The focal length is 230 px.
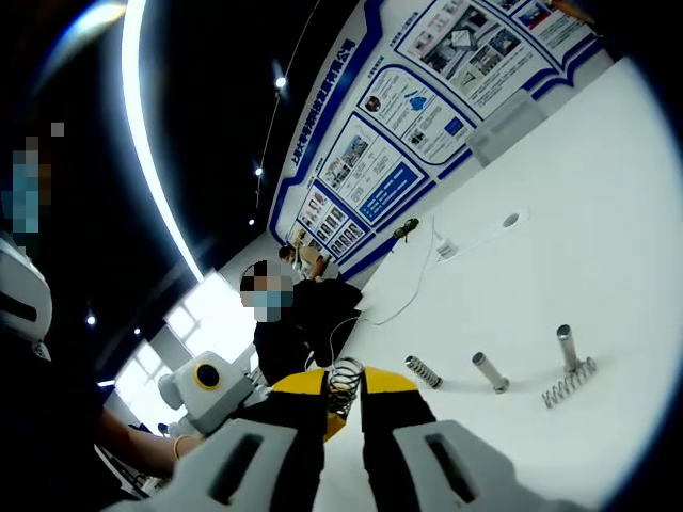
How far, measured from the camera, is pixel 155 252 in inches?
105.19

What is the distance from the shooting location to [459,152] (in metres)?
1.718

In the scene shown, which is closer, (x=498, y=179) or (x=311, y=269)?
(x=498, y=179)

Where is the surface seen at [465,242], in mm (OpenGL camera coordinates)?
(279, 50, -466)

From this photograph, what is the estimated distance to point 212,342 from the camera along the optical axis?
149.37 inches

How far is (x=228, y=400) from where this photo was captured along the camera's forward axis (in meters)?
0.158

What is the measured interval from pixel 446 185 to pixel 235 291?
4339 millimetres

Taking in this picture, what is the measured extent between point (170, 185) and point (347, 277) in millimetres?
3474

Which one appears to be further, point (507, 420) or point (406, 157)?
point (406, 157)

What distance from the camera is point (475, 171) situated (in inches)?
68.90

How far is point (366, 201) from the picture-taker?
2.830 metres

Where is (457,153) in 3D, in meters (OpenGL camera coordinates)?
(1.054, 1.046, -1.739)

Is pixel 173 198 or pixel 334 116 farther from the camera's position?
pixel 173 198

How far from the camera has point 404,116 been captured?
176.9 centimetres

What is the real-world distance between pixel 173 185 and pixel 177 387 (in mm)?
3166

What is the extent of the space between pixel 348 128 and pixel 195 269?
3.355m

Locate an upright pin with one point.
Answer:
[565, 347]

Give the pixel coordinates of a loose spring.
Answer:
(569, 382)

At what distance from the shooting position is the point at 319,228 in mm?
3805

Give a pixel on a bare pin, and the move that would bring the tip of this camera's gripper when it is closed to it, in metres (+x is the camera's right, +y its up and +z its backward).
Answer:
[491, 373], offset (0.121, -0.033, -0.020)
